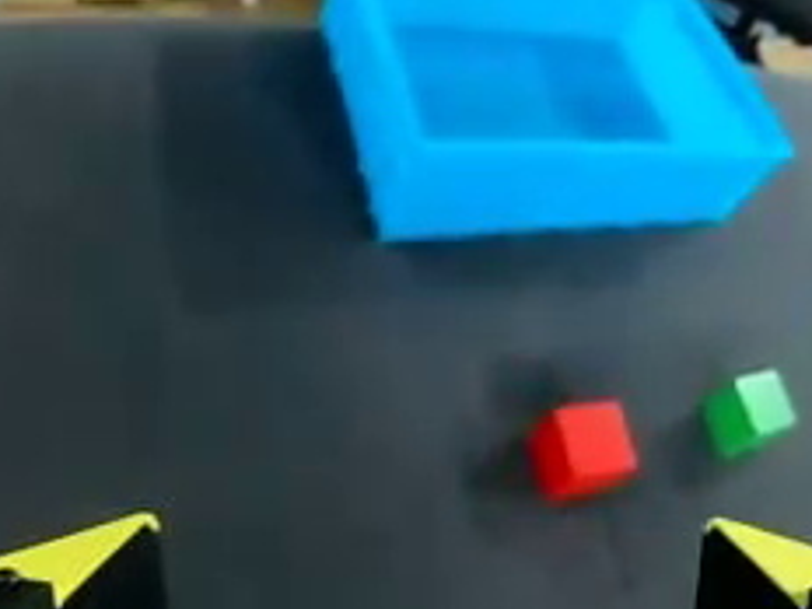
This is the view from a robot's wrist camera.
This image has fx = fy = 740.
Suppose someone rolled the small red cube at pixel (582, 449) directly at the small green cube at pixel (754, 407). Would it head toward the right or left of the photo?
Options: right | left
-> right
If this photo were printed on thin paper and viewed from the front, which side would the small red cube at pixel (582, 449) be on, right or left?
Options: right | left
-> right
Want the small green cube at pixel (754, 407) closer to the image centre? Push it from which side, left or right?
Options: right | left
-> right
